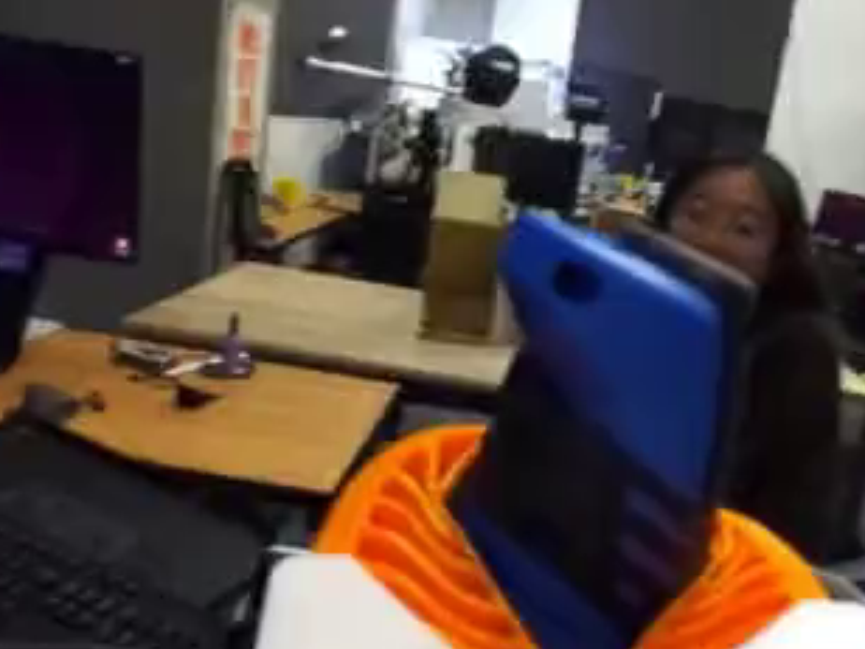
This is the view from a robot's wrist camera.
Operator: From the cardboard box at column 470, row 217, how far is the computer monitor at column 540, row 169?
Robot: 3153 millimetres
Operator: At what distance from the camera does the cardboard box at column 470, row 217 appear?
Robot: 2507 millimetres
